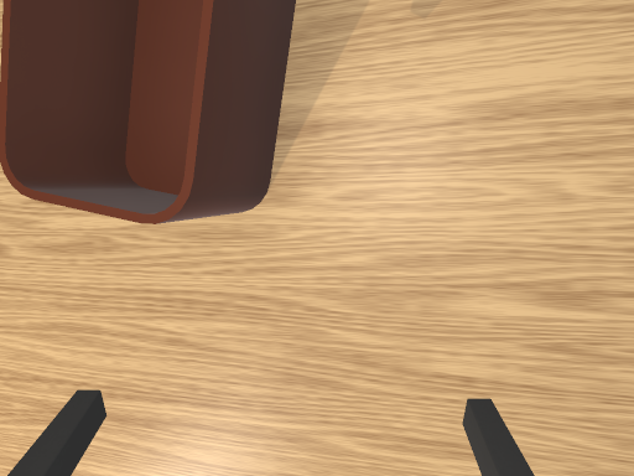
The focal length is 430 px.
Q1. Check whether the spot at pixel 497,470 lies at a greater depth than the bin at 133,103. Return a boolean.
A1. false

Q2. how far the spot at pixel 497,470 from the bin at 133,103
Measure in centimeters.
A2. 22.0 centimeters

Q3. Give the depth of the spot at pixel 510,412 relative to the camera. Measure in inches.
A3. 7.5 inches

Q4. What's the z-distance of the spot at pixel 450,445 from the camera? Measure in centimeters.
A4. 19.9 centimeters

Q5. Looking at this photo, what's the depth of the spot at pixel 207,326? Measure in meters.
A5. 0.227 meters

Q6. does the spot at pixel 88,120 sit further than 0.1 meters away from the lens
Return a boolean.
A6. true

